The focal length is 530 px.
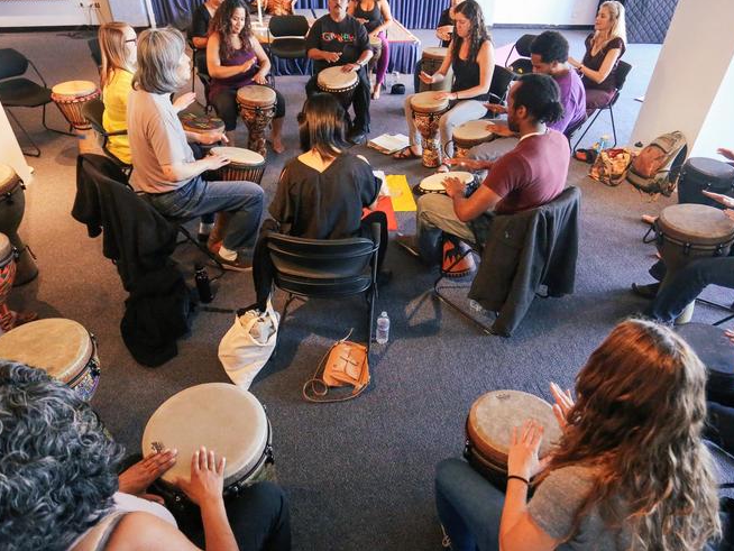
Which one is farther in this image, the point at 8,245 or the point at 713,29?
the point at 713,29

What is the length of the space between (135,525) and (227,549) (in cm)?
34

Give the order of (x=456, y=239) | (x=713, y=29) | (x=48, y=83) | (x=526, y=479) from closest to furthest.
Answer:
(x=526, y=479) < (x=456, y=239) < (x=713, y=29) < (x=48, y=83)

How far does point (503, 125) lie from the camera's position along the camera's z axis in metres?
3.89

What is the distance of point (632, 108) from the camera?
19.8 ft

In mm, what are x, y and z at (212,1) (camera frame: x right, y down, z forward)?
(-1453, -2581, 4981)

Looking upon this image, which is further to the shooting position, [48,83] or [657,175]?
[48,83]

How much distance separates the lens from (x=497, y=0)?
871cm

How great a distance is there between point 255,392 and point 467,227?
1.44 metres

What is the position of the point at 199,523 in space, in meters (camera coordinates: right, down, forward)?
(-0.50, 0.75, 1.58)

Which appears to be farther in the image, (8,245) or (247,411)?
(8,245)

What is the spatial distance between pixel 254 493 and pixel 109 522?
61 centimetres

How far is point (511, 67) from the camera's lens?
5.03 metres

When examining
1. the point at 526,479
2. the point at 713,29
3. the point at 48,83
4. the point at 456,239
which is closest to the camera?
the point at 526,479

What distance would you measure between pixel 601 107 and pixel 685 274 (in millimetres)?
2473

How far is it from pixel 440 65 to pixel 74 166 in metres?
3.43

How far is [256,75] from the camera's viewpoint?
4696mm

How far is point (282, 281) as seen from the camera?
2.50 metres

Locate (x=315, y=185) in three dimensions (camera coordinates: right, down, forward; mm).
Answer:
(-241, -425, 2496)

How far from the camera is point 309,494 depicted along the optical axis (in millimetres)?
2155

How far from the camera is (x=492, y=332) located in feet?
9.58

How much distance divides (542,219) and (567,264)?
0.48 metres

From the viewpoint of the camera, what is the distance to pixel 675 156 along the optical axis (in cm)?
424
